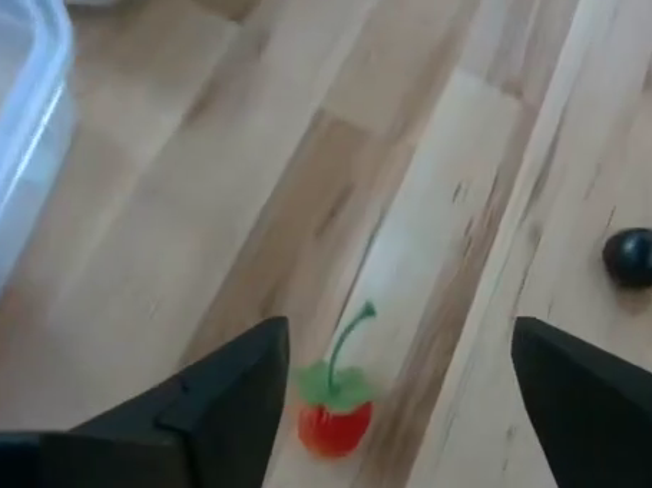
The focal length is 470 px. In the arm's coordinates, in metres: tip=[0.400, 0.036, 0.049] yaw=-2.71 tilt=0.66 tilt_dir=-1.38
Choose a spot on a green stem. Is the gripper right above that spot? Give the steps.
Green stem: pixel (334, 384)
Going straight down, the gripper lands at: (366, 361)
Error right in the image ≈ -0.011 m
Error up in the image ≈ -0.008 m
Image right, in the arm's axes = (cos(yaw), sin(yaw)) = (cos(-2.71), sin(-2.71)) = (-0.908, -0.418)
Image up, in the arm's axes = (-sin(yaw), cos(yaw)) = (0.418, -0.908)
Move = error right * image right + error up * image up = -0.011 * (-0.908, -0.418) + (-0.008) * (0.418, -0.908) = (0.007, 0.012) m
Target = tip + move = (0.400, 0.036) + (0.007, 0.012) = (0.407, 0.048) m
Length of the move = sqrt(0.007^2 + 0.012^2) = 0.014 m
Lined up (within 0.02 m)? 0.014 < 0.02, so yes
